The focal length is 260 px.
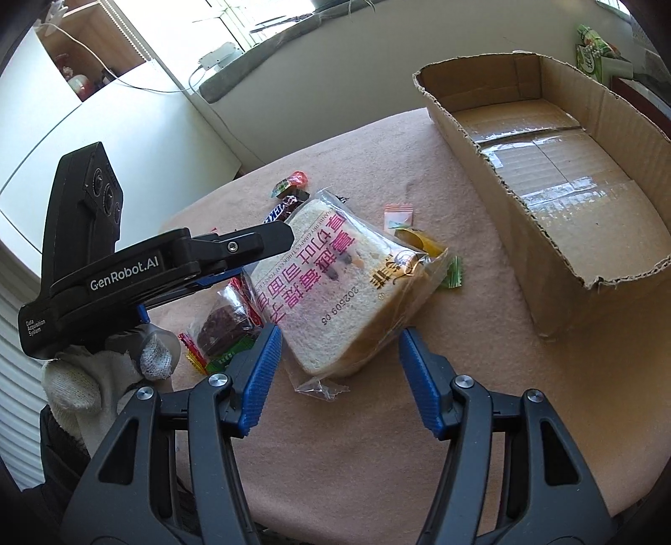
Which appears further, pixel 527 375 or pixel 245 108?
pixel 245 108

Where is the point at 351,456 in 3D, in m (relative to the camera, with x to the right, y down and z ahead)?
(0.008, 0.103, 0.110)

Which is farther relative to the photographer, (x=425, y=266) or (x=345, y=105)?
(x=345, y=105)

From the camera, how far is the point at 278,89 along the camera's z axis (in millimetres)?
580

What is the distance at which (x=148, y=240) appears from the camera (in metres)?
0.08

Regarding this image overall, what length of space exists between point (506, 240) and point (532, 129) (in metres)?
0.15

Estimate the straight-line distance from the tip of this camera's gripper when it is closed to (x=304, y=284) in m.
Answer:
0.03

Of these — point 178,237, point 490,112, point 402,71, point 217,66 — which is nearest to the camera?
point 178,237

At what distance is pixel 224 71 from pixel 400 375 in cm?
80.6

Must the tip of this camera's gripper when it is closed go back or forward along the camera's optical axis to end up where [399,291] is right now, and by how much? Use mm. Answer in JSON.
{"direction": "back", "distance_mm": 23}

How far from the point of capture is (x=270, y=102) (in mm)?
611

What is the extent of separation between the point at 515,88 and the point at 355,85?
0.48 m

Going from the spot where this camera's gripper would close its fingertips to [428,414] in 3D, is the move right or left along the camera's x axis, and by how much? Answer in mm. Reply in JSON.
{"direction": "right", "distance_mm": 29}

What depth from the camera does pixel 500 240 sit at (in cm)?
13.9

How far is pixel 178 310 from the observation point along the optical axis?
0.26m

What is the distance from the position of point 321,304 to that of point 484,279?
0.09 metres

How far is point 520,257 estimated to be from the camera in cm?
10.2

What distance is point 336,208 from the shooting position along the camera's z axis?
15.1 cm

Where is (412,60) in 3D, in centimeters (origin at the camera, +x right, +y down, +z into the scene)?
(19.2, -51.5, 48.2)

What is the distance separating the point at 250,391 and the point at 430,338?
96 mm

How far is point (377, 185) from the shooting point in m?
0.22

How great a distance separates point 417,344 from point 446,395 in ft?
0.10

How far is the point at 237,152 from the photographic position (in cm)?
76.3

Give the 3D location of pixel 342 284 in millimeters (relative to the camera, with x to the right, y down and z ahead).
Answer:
(3, 9, 120)

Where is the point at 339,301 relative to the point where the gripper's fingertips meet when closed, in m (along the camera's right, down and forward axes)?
(0.000, -0.020, -0.012)

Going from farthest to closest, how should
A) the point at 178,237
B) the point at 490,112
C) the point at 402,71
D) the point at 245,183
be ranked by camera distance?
the point at 402,71 > the point at 245,183 > the point at 490,112 > the point at 178,237

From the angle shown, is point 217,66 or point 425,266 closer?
point 425,266
